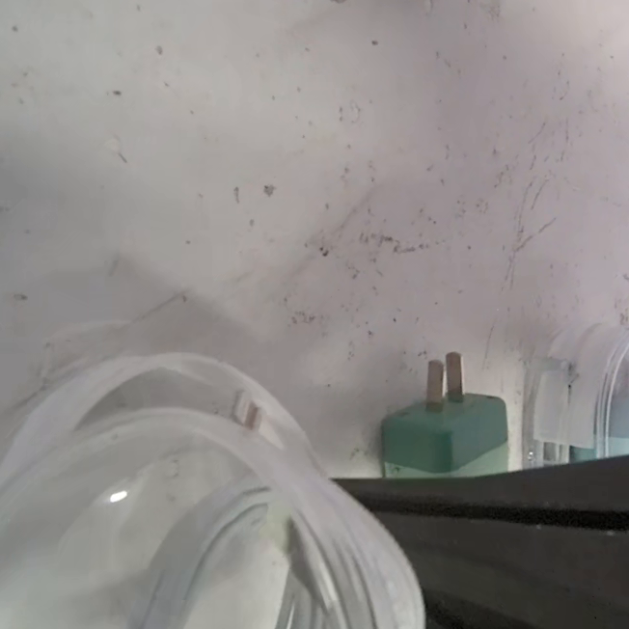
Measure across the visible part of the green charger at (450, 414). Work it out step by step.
True size ~ 4.1 cm
Edges: (388, 416), (506, 413)
Size in the image = sqrt((506 - 388)**2 + (416 - 413)**2) = 118 px
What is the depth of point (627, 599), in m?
0.111
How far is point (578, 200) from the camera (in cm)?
31.7
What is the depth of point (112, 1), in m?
0.140
